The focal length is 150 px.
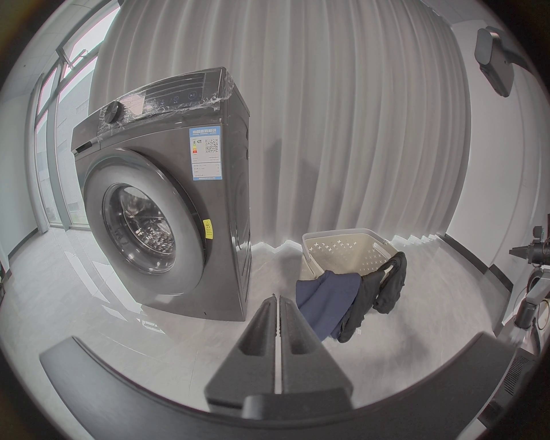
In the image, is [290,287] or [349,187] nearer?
[290,287]

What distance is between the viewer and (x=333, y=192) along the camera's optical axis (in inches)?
36.27

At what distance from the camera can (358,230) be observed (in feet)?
2.140

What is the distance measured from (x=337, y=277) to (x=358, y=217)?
0.771m

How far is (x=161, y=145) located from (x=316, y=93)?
82.5 centimetres

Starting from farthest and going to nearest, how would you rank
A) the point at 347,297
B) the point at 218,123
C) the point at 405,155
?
the point at 405,155 → the point at 347,297 → the point at 218,123

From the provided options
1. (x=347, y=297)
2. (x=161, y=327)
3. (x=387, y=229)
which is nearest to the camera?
(x=347, y=297)

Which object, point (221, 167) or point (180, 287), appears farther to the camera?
point (180, 287)

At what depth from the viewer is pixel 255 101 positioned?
673 millimetres

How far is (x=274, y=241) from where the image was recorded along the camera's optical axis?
1032mm

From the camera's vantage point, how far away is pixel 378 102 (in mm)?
646

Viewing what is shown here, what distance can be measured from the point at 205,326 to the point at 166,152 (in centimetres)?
67.3

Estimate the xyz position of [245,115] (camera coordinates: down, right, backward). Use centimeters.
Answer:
(-36.5, -10.4, -45.2)

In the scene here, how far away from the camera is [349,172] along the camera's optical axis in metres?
0.822

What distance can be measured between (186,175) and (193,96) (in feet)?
0.544

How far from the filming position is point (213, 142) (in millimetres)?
265

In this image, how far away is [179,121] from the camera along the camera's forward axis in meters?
0.237

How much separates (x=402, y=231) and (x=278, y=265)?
1.214m

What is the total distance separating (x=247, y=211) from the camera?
0.644 metres

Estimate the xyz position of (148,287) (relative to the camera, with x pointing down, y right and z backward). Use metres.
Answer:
(0.265, -0.495, -0.441)

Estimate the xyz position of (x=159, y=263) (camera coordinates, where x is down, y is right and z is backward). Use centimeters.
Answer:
(15.4, -40.0, -42.7)

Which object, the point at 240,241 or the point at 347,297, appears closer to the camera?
the point at 347,297

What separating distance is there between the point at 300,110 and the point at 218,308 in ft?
3.480
